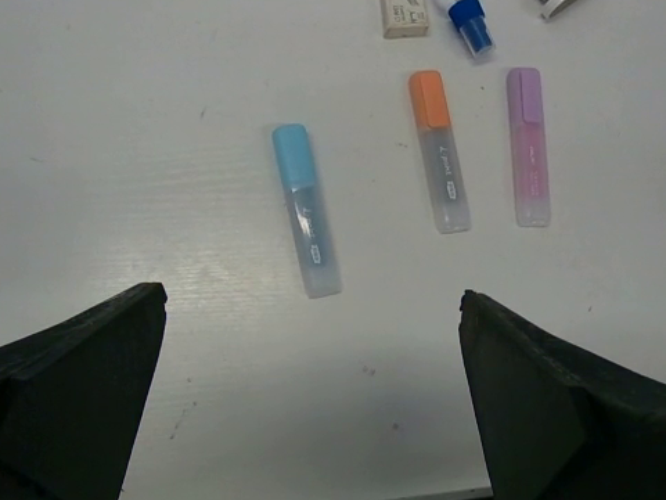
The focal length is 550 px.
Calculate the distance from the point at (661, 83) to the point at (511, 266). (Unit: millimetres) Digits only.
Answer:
193
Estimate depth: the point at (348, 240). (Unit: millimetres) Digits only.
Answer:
377
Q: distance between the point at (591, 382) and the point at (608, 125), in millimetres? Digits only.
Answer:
383
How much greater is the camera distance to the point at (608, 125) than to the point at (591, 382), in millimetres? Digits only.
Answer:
324
